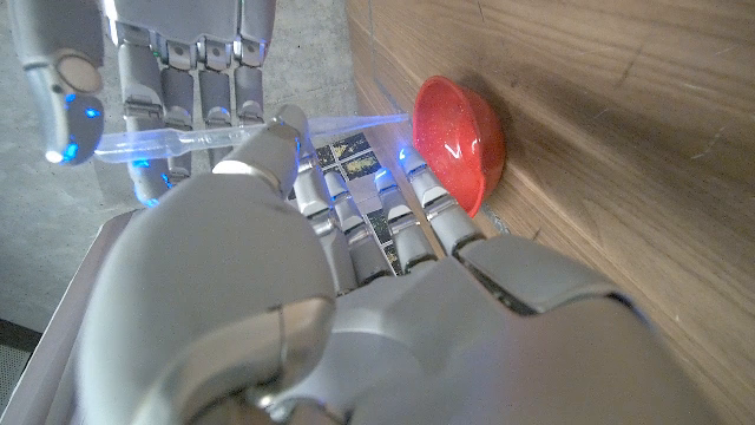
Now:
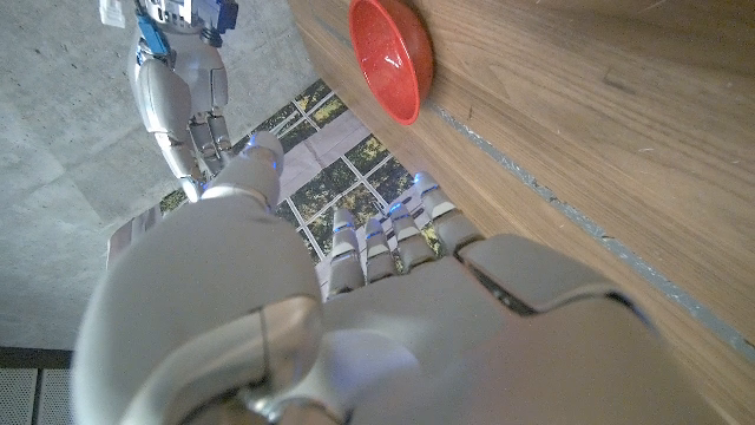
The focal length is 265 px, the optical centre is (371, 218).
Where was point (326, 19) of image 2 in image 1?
[386, 85]
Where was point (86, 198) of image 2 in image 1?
[98, 177]
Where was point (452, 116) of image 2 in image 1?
[508, 228]
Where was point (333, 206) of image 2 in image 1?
hidden
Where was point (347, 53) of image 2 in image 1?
[398, 121]
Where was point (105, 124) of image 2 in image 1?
hidden
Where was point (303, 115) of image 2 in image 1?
[336, 161]
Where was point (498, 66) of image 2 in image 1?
[597, 204]
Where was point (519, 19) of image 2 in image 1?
[652, 166]
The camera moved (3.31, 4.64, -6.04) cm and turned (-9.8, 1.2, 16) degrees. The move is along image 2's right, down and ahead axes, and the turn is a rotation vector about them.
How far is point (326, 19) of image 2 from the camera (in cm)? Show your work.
In image 1: (386, 85)
Lens distortion: small, but non-square pixels can throw off triangulation
Depth by eye ~ 60.2 cm
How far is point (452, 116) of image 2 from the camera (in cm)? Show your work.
In image 1: (508, 228)
Lens distortion: small
Without the rotation = (508, 228) rotated by (9.8, -1.2, -16) degrees = (495, 145)
Shift in x = 495 - 452 = 43 px
Pixels from centre = 495 - 371 = 124 px
Depth = (focal length * move right - pixels from centre * move ahead) / shift = (265 * 3.31 - 124 * (-6.04)) / 43 = (877.15 - (-748.96)) / 43 = 1626.11 / 43 = 37.8 cm
